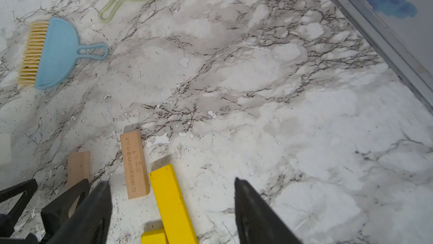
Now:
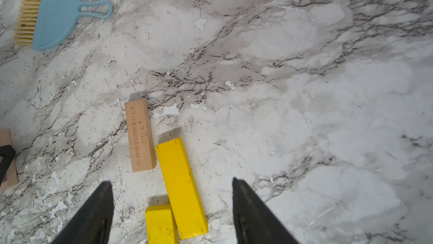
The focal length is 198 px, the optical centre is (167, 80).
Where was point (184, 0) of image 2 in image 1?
[170, 43]
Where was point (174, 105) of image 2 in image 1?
[164, 134]
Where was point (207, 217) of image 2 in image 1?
[198, 238]
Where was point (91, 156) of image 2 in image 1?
hidden
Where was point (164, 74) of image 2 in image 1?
[155, 107]
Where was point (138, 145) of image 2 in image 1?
[133, 173]
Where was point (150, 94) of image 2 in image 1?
[143, 126]
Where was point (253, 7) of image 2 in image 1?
[227, 47]
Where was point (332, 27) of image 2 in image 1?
[291, 63]
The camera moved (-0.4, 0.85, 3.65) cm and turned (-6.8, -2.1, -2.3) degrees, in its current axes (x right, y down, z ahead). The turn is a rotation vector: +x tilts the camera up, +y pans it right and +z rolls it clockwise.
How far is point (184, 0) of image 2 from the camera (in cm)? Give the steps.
Match in image 1: (170, 43)
Lens distortion: small, but non-square pixels can throw off triangulation
Estimated depth ≈ 26.0 cm
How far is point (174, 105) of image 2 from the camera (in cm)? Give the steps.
Match in image 1: (164, 134)
Lens distortion: small
Without the rotation = (164, 134) rotated by (6.8, 2.1, 2.3) degrees = (170, 109)
Disparity in x = 170 - 174 = -4 px, too small to triangulate
Estimated depth ≈ 24.2 cm
